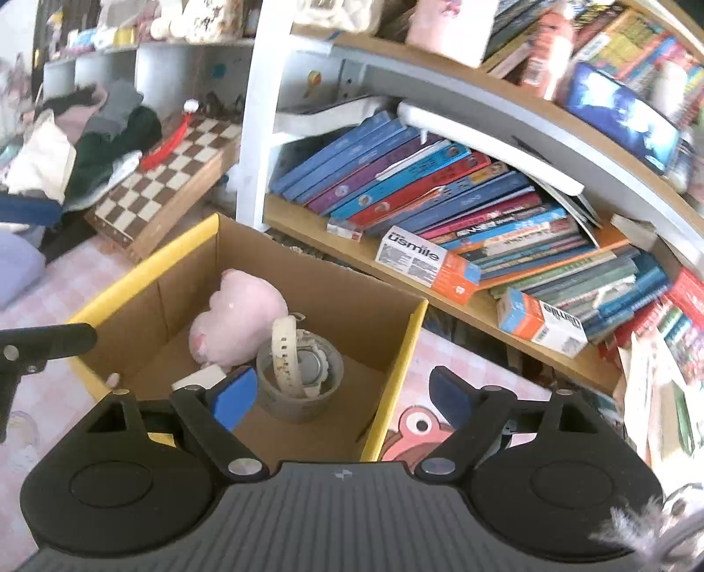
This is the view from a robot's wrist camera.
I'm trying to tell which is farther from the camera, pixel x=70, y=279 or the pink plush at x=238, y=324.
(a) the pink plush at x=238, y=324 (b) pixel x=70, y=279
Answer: (b) pixel x=70, y=279
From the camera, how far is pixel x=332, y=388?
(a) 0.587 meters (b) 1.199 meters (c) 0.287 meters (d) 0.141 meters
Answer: (c) 0.287 meters
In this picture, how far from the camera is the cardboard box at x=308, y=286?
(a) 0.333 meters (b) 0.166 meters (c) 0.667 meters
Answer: (a) 0.333 meters
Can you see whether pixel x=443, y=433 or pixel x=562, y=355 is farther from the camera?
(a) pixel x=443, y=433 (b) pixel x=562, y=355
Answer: (b) pixel x=562, y=355
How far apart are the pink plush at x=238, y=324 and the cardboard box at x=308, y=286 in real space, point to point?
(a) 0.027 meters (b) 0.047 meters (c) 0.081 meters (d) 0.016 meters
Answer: (c) 0.081 meters
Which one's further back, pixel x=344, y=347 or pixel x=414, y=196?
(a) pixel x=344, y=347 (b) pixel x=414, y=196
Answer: (b) pixel x=414, y=196
